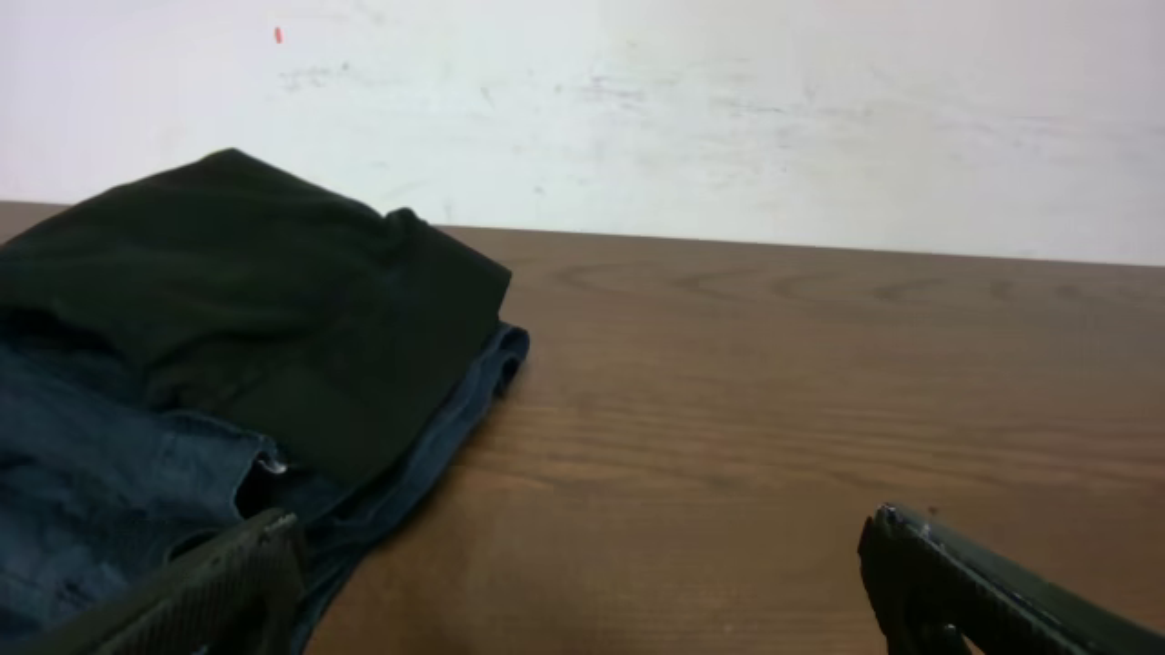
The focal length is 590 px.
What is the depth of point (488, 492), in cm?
31.4
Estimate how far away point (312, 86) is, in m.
0.53
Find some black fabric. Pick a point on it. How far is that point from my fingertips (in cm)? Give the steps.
Where the fingertips would meet: pixel (580, 537), depth ≈ 9.5 cm
Black fabric: pixel (293, 310), depth ≈ 27.5 cm
Ahead = object depth - fingertip depth = 27.5 - 9.5 = 18.0 cm
Right of the fingertips ≈ -13.6 cm
Down from the fingertips ≈ -4.2 cm
Distance = √(ahead² + right² + down²) = √(18.0² + (-13.6)² + (-4.2)²) = 22.9 cm
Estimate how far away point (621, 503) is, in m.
0.32
